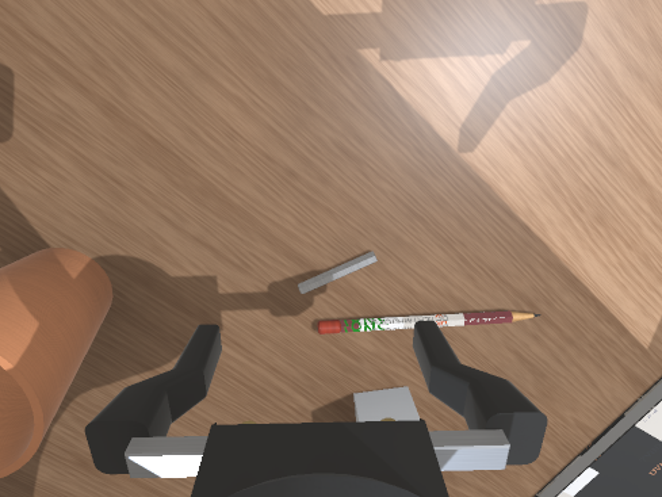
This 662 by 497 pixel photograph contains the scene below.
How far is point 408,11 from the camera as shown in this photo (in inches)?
7.12

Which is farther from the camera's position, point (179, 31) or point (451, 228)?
point (451, 228)

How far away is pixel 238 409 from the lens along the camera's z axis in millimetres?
252

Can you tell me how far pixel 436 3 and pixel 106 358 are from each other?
0.24 meters

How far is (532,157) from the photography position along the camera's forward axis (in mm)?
210

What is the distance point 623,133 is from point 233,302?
0.21m

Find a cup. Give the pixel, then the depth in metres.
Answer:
(34,346), 0.143 metres

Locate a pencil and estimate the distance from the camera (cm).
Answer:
(408, 321), 23.2 cm

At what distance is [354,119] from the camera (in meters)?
0.20

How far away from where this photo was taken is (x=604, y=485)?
11.41 inches

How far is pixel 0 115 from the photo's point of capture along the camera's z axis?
18.1 cm

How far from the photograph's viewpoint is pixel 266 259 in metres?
0.22

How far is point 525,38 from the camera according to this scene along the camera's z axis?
0.19 m

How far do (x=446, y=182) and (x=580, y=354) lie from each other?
143 millimetres

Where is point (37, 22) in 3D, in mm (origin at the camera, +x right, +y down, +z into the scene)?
(-119, -92, 170)

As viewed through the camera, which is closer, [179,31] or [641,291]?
[179,31]

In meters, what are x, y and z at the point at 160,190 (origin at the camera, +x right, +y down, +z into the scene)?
(-0.081, -0.028, 0.200)

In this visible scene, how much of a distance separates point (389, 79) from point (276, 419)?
0.20 meters

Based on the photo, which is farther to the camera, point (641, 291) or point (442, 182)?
point (641, 291)
